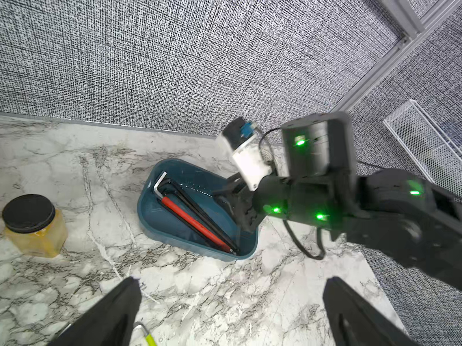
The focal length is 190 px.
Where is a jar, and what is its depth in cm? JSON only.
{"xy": [34, 222], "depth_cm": 22.3}
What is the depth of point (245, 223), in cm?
28.5
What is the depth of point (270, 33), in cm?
45.3
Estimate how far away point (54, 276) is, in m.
0.28
